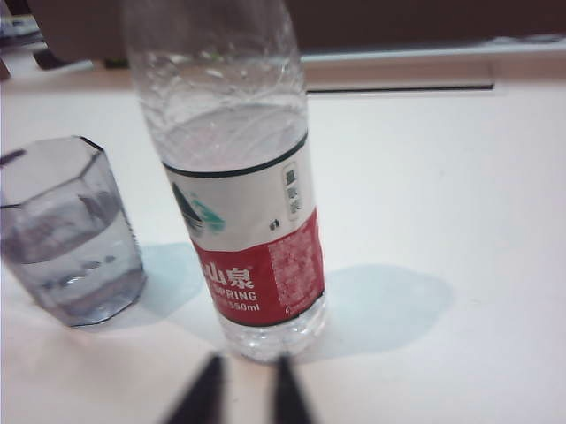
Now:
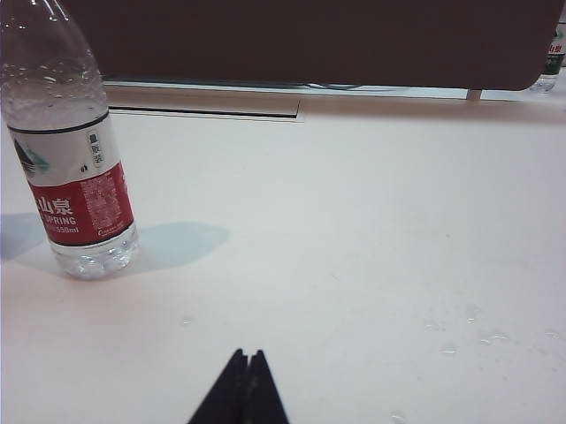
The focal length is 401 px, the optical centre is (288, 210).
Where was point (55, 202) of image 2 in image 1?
[230, 272]
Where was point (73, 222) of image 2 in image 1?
[254, 297]
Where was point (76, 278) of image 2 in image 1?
[250, 360]
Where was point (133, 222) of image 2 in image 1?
[324, 281]
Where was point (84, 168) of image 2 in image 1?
[275, 224]
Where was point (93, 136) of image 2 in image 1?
[290, 173]
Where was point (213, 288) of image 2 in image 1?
[461, 404]
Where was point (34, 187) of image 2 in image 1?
[200, 250]
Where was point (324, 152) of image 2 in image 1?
[555, 143]
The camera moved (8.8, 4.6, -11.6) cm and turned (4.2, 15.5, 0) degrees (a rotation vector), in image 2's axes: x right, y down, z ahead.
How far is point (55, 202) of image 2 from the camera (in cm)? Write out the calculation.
Same point in image 1: (230, 272)
Lens distortion: small
With the camera's turn undone = (230, 272) rotated by (-4.2, -15.5, 0) degrees = (110, 309)
Shift in y = 309 − 202 = 107 px
Pixels from centre = 309 − 210 = 99 px
Depth = (focal length × move down − pixels from centre × move ahead) ÷ shift = (401 × 4.6 − 99 × (-11.6)) ÷ 107 = (1844.6 − (-1148.4)) ÷ 107 = 2993 ÷ 107 = 28.0 cm
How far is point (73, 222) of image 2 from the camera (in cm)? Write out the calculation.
Same point in image 1: (254, 297)
Lens distortion: small
With the camera's turn undone = (254, 297) rotated by (-4.2, -15.5, 0) degrees = (137, 335)
Shift in y = 335 − 222 = 113 px
Pixels from centre = 335 − 210 = 125 px
Depth = (focal length × move down − pixels from centre × move ahead) ÷ shift = (401 × 4.6 − 125 × (-11.6)) ÷ 113 = (1844.6 − (-1450)) ÷ 113 = 3294.6 ÷ 113 = 29.2 cm
